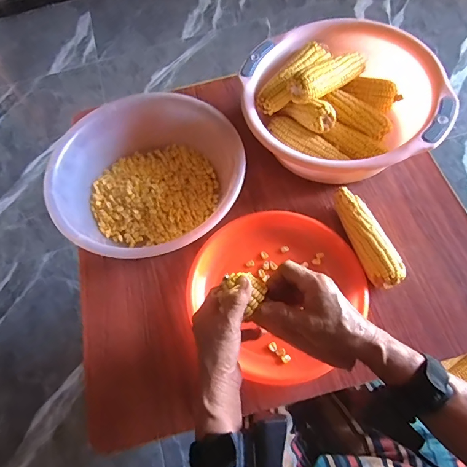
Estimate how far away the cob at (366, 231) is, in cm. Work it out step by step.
Endpoints: (342, 186), (392, 287)
True size ≈ 15.8 cm
Size in pixels = √((392 − 342)² + (287 − 186)²) = 113 px
Focal length ≈ 370 px
Distance = focal length × true size ÷ size in pixels = 370 × 15.8 ÷ 113 = 51.7 cm
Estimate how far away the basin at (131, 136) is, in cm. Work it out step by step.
Endpoints: (44, 175), (245, 175)
True size ≈ 30.5 cm
Size in pixels = 245 − 44 = 201 px
Distance = focal length × true size ÷ size in pixels = 370 × 30.5 ÷ 201 = 56.1 cm
